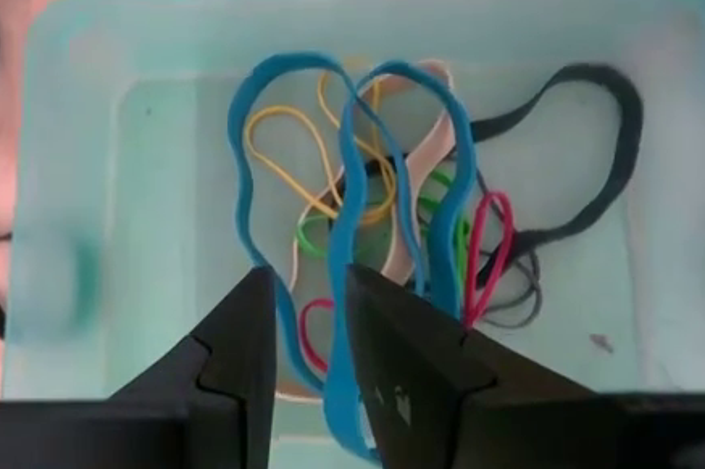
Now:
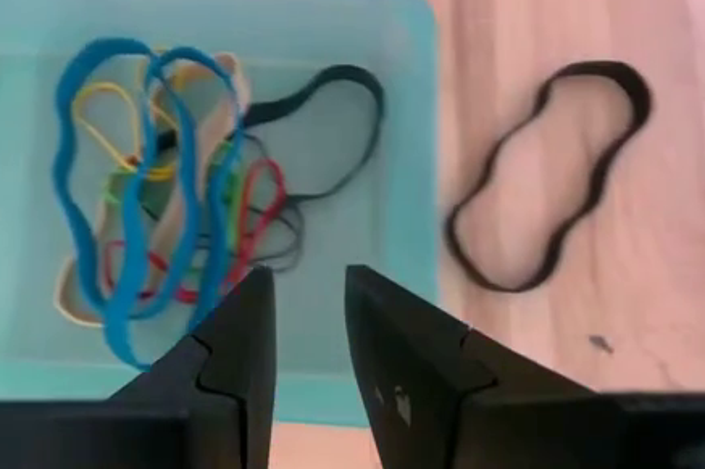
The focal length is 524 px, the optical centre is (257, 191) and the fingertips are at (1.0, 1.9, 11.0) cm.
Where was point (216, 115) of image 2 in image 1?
[432, 139]
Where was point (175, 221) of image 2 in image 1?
[393, 272]
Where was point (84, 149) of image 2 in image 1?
[260, 185]
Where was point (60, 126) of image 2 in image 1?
[236, 161]
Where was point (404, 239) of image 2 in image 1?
[673, 281]
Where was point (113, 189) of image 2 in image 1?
[308, 235]
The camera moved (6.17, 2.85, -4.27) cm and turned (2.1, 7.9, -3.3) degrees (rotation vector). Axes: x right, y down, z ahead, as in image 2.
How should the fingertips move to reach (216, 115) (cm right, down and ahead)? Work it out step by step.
Match in image 1: (432, 139)
Lens distortion: small
With the camera's turn undone = (432, 139) rotated by (-2.1, -7.9, 3.3) degrees = (356, 168)
Parallax in x = 356 − 216 = 140 px
Pixels from centre = 356 − 257 = 99 px
Depth = (focal length × move right − pixels from centre × move ahead) / parallax = (524 × 6.17 − 99 × (-4.27)) / 140 = (3233.08 − (-422.73)) / 140 = 3655.81 / 140 = 26.1 cm
Right of the camera = (x − centre x) × depth / focal length = (216 − 257) × 26.1 / 524 = -2.0 cm
Down from the camera = (y − centre y) × depth / focal length = (115 − 191) × 26.1 / 524 = -3.8 cm
From the fingertips = (right, down, depth) − fingertips = (-2.0, -3.8, 26.1) − (1.0, 1.9, 11.0) = (-3.0, -5.7, 15.1) cm
If I closed now, would that point be between the fingertips? no
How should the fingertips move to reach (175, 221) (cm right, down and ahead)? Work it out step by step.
Match in image 1: (393, 272)
Lens distortion: small
With the camera's turn undone = (393, 272) rotated by (-2.1, -7.9, 3.3) degrees = (313, 295)
Parallax in x = 313 − 175 = 138 px
Pixels from centre = 313 − 257 = 56 px
Depth = (focal length × move right − pixels from centre × move ahead) / parallax = (524 × 6.17 − 56 × (-4.27)) / 138 = (3233.08 − (-239.12)) / 138 = 3472.2 / 138 = 25.2 cm
Right of the camera = (x − centre x) × depth / focal length = (175 − 257) × 25.2 / 524 = -3.9 cm
Down from the camera = (y − centre y) × depth / focal length = (221 − 191) × 25.2 / 524 = 1.4 cm
From the fingertips = (right, down, depth) − fingertips = (-3.9, 1.4, 25.2) − (1.0, 1.9, 11.0) = (-4.9, -0.5, 14.2) cm
If I closed now, would that point be between the fingertips? no
